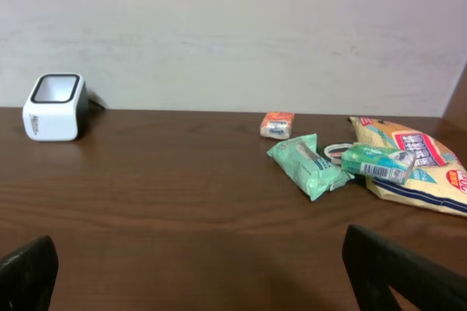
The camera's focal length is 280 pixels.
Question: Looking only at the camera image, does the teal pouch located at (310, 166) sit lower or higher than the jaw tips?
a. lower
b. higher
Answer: b

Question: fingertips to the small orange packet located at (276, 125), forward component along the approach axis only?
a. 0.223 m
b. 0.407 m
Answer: b

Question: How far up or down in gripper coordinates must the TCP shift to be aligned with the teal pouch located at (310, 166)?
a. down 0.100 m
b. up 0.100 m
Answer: a

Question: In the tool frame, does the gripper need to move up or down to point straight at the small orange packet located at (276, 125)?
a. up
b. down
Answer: b

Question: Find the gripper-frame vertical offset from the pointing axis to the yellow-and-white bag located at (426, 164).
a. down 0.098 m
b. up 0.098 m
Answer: a

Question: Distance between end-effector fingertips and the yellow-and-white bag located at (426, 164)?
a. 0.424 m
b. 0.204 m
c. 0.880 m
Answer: a

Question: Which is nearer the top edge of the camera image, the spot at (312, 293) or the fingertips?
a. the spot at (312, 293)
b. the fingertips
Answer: b

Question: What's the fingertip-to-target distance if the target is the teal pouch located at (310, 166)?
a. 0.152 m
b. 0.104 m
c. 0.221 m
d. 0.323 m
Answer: d

